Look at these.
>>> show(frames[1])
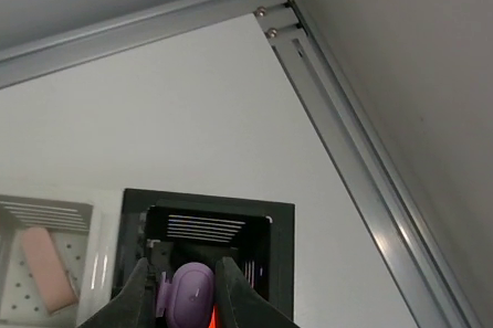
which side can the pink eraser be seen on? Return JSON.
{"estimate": "left"}
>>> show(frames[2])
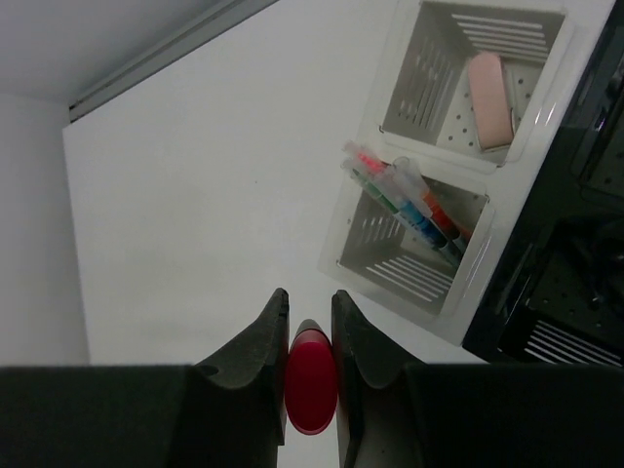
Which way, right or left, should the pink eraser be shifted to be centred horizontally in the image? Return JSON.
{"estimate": "left"}
